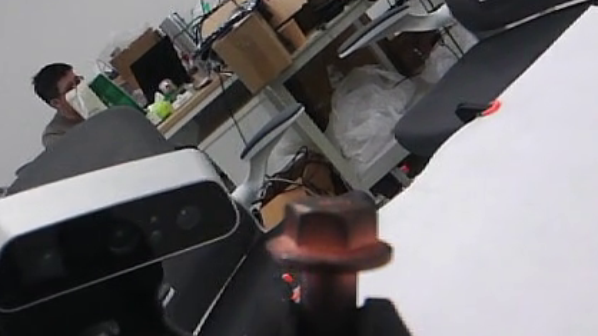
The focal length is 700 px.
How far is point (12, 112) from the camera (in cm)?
349.4
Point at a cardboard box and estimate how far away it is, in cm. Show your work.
Position in the image: (252, 49)
Opposite edges: (234, 28), (275, 78)
Size in pixels = sqrt((275 - 234)^2 + (78 - 28)^2) = 65 px
True size: about 21.7 cm
Depth = focal length * true size / size in pixels = 700 * 21.7 / 65 = 233.7 cm
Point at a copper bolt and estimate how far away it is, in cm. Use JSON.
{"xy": [328, 242], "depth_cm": 10.2}
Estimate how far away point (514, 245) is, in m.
0.517
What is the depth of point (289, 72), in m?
2.460
